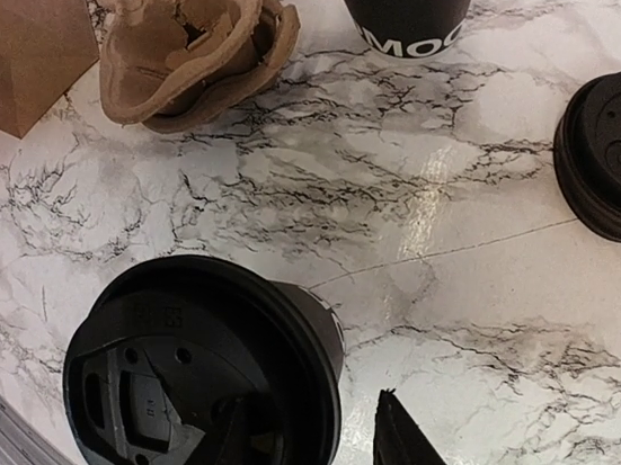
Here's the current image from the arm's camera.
Hey, which is nearer the camera, point (x=69, y=247) or point (x=529, y=261)?

Point (x=529, y=261).

Hey, which is nearer the camera, point (x=170, y=249) or point (x=548, y=255)?

Point (x=548, y=255).

Hey, which is nearer the camera, point (x=131, y=226) or point (x=534, y=119)?

Point (x=534, y=119).

I'd like the distance from the camera to point (x=523, y=18). Roughly is fine.

0.19 meters.

Distance between point (x=523, y=18) and point (x=548, y=255) please
Roughly is fine.

0.15 meters.

